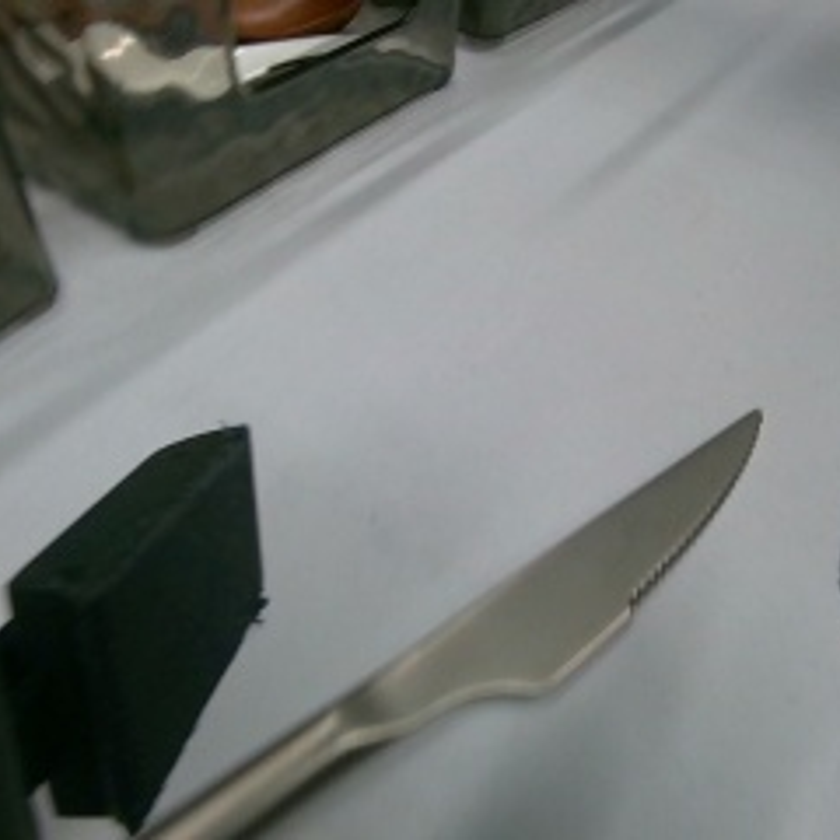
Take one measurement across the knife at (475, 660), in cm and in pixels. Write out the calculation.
Actual size ≈ 1.7 cm
Edge pixels: (449, 621), (502, 699)
Size in the image = √((502 − 449)² + (699 − 621)²) = 94 px
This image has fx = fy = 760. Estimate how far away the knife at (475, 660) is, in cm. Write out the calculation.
Depth = focal length × actual size / size in the image = 760 × 1.7 / 94 = 13.7 cm
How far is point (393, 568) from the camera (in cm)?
15.2
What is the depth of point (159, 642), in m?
0.070
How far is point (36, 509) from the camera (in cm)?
15.1
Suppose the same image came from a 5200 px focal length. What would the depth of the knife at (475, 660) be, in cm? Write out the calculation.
Depth = focal length × actual size / size in the image = 5200 × 1.7 / 94 = 94.0 cm
